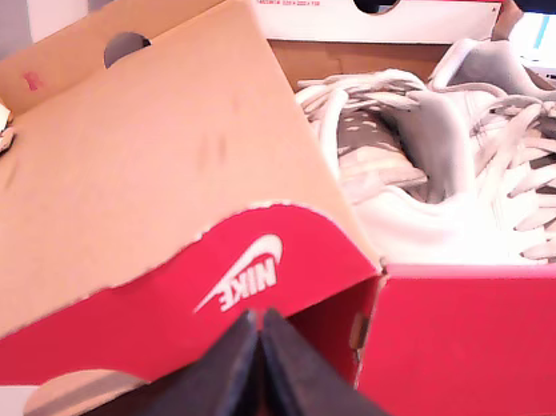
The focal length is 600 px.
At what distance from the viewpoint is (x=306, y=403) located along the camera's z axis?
0.09 metres

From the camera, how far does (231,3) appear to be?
444mm

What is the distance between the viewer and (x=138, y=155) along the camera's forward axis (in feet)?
1.04

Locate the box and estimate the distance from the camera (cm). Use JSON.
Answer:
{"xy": [495, 334], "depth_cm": 20.8}

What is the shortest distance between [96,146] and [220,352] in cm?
27.3

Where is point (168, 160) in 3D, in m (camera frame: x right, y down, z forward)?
(-0.054, -0.024, 0.296)

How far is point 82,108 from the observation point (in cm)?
42.2

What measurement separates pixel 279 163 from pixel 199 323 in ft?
0.31

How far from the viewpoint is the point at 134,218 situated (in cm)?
27.0

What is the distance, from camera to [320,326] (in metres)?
0.23

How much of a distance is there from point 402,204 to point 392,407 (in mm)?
92

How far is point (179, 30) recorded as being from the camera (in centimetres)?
45.6

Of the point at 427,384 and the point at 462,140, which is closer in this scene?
the point at 427,384

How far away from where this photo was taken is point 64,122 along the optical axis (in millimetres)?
415

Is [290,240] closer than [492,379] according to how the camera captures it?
Yes

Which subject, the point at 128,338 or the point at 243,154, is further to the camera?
the point at 243,154

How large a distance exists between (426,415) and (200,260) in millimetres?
117

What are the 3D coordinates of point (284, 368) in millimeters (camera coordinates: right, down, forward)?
(1, 27, 102)
